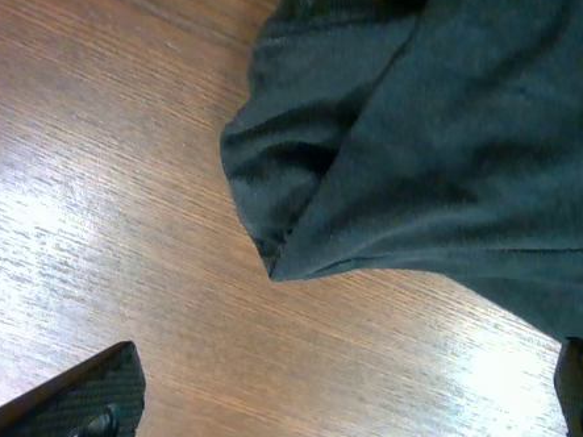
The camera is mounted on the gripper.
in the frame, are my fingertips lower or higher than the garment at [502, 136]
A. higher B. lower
B. lower
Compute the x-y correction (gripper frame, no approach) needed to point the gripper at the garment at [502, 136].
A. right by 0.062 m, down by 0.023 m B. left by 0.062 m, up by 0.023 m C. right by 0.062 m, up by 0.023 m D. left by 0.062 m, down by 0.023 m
C. right by 0.062 m, up by 0.023 m
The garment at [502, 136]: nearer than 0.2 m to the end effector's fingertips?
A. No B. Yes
B. Yes
